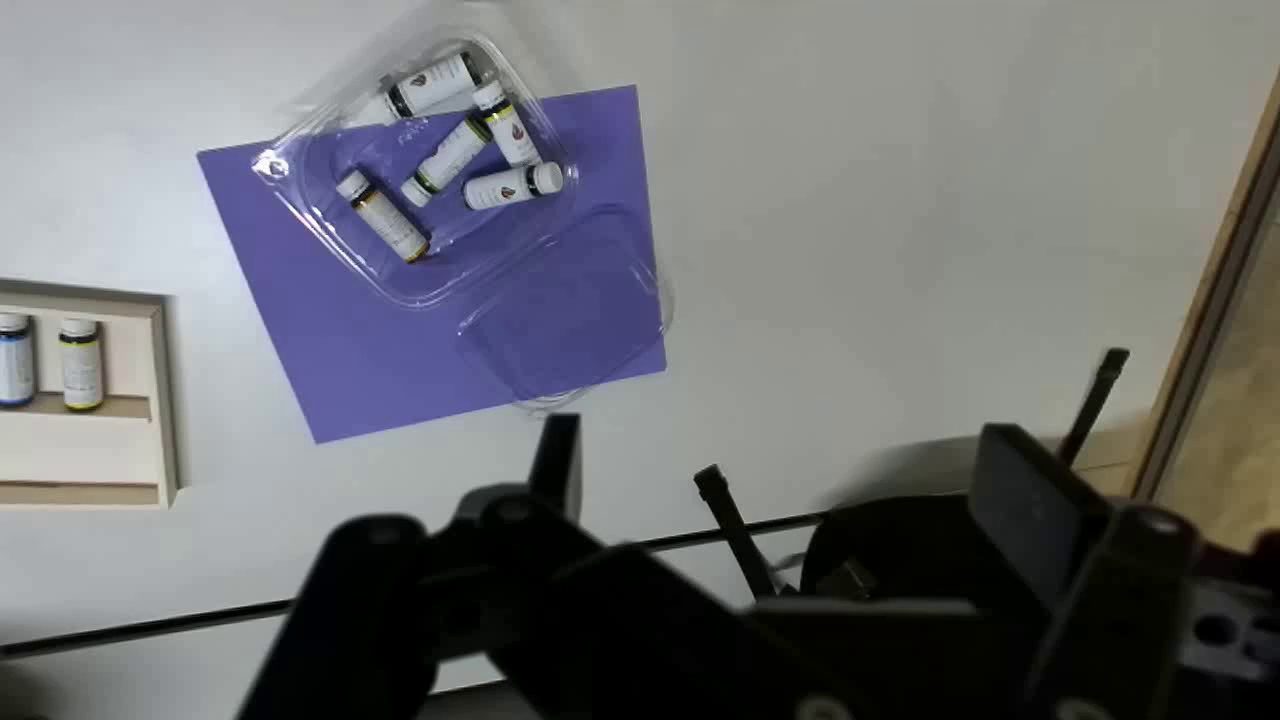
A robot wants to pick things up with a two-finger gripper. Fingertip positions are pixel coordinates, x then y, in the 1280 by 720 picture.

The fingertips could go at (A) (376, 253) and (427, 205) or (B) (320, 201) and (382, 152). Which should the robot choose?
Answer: B

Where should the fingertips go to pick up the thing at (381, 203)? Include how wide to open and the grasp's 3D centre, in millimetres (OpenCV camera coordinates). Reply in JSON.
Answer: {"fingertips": [[343, 170], [423, 260]], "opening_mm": 90, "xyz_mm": [-204, -115, 577]}

